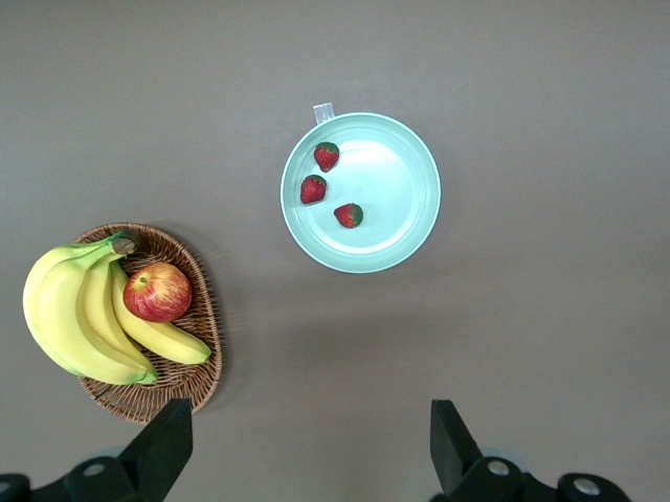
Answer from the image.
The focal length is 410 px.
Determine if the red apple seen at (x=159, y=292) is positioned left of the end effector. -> Yes
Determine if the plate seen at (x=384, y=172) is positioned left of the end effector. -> No
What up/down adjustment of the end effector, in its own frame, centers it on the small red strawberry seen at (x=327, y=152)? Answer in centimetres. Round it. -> up: 16
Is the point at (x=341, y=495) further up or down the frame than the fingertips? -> Down
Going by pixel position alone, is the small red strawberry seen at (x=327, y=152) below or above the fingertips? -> Above
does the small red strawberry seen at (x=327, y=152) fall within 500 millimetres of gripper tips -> Yes
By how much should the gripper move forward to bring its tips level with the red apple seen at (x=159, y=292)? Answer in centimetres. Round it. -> 32
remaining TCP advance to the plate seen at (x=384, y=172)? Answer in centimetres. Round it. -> 37
